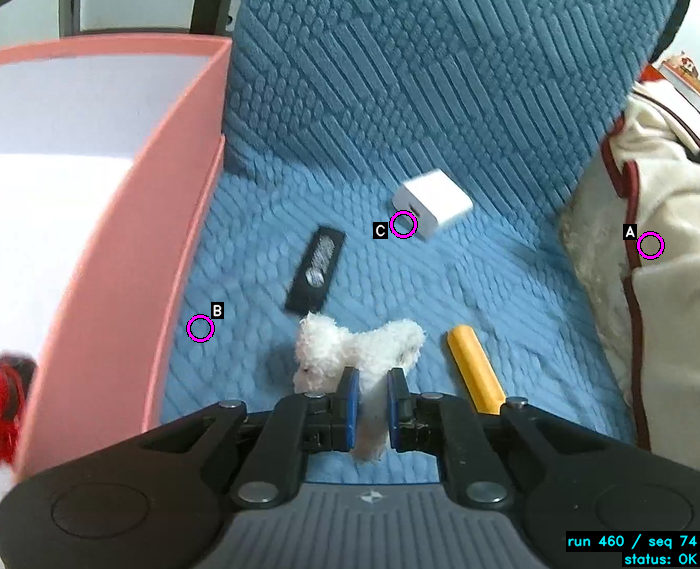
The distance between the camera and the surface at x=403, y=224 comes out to 33.3 centimeters.
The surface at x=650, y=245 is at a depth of 26.8 centimeters.
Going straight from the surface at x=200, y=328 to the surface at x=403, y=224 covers 19.2 centimeters.
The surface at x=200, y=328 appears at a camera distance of 22.0 centimeters.
